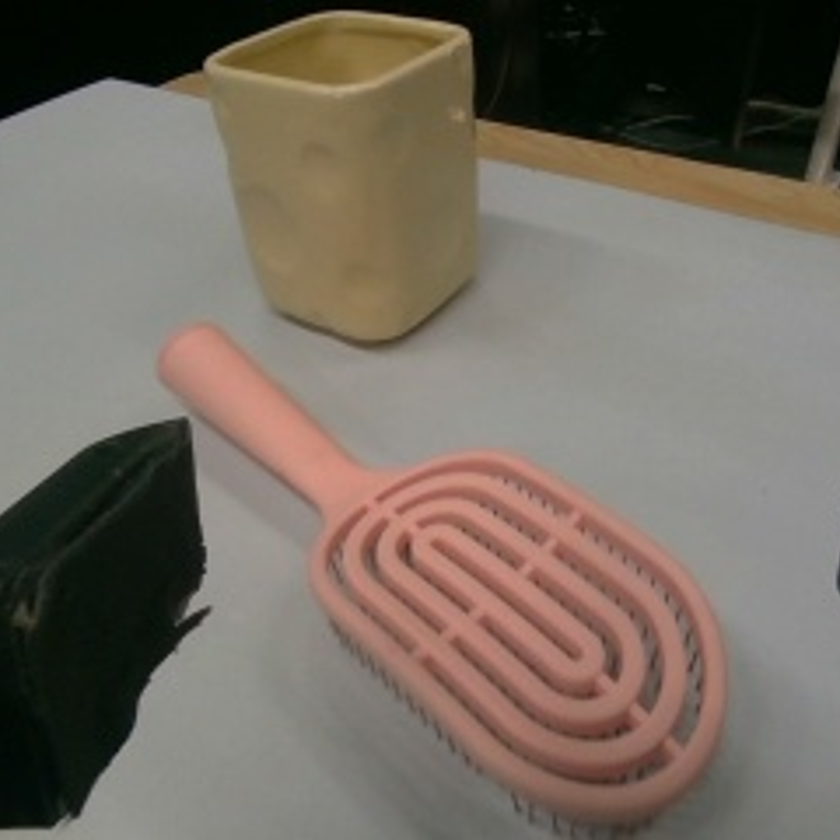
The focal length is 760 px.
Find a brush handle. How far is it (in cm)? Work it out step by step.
Location: (211, 372)
Opposite edges: (241, 446), (286, 397)
Size in the image = √((286 − 241)² + (446 − 397)²) = 67 px
Actual size ≈ 2.3 cm
Depth = focal length × actual size / size in the image = 760 × 2.3 / 67 = 26.1 cm
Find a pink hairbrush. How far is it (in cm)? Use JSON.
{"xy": [533, 624], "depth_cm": 19.4}
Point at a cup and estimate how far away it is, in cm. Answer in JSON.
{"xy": [344, 92], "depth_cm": 25.0}
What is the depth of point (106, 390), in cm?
31.7
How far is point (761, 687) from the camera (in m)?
0.205
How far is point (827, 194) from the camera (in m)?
0.447
